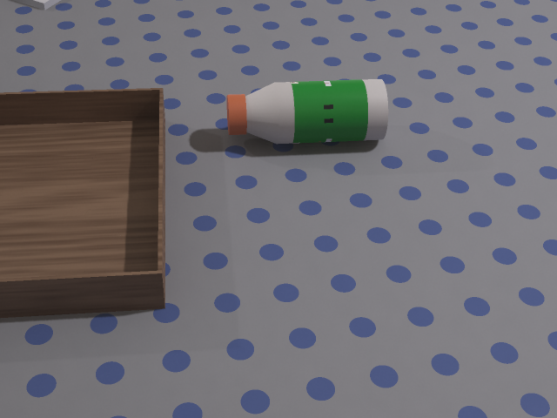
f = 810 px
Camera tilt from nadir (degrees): 49
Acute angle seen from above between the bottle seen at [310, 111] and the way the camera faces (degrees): 82
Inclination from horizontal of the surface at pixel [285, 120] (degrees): 70
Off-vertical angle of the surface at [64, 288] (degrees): 0
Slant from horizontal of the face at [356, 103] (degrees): 43
